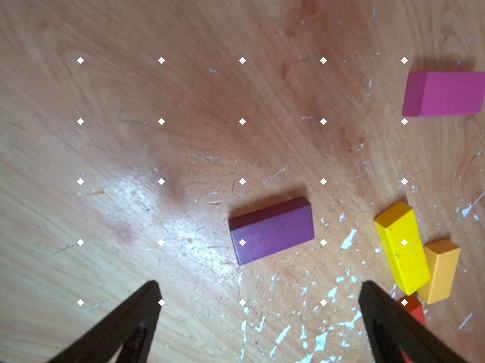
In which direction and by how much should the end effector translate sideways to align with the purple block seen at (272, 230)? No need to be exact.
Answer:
1 cm right
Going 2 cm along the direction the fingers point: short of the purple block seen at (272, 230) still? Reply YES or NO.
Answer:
YES
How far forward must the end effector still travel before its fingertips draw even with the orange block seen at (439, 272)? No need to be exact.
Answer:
8 cm
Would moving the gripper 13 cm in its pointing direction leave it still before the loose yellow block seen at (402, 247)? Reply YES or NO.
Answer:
NO
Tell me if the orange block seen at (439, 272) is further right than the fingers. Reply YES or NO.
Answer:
YES
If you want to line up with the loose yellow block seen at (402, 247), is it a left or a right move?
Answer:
right
